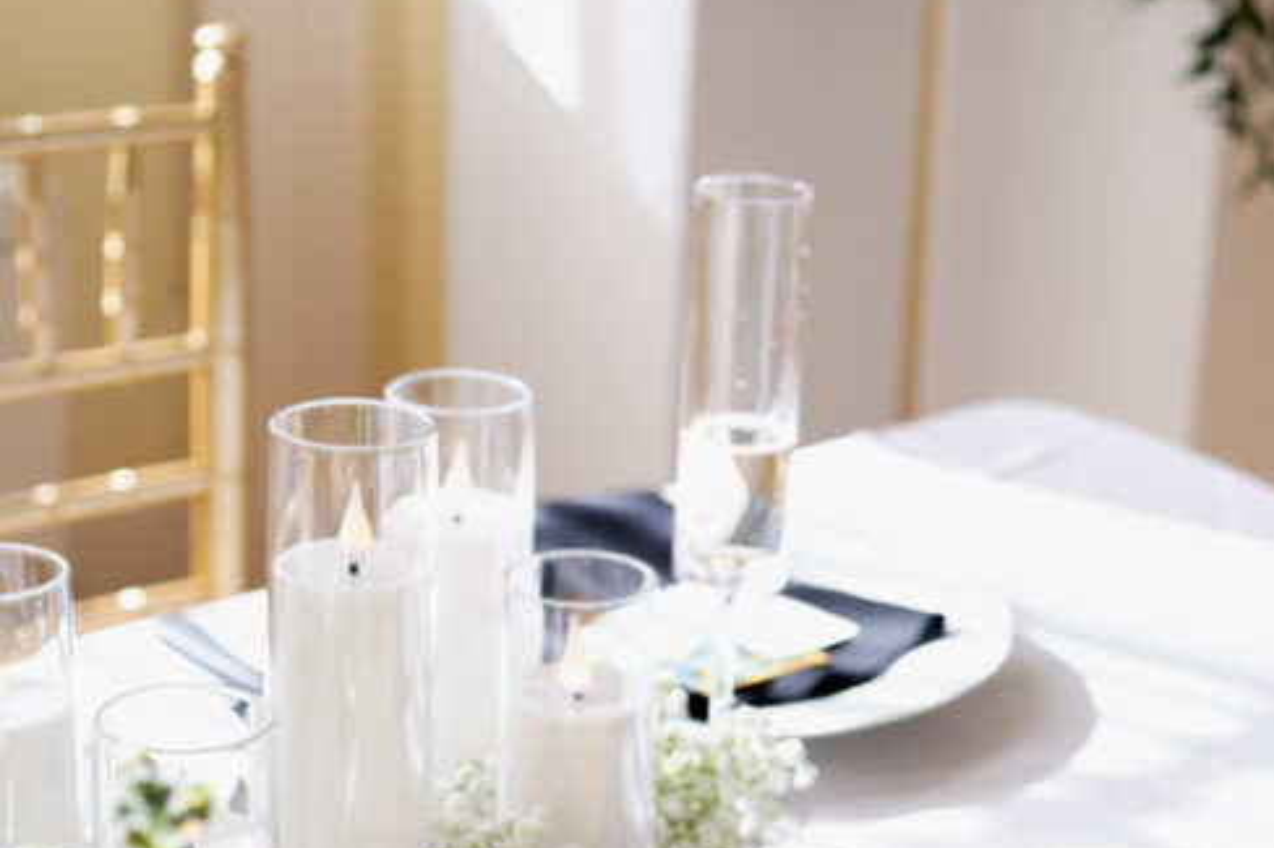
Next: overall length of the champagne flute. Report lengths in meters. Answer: 0.23
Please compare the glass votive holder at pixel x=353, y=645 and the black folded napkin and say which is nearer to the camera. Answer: glass votive holder
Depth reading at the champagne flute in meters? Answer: 1.70
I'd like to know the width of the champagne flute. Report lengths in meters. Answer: 0.05
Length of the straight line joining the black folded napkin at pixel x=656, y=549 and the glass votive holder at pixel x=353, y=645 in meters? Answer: 0.43
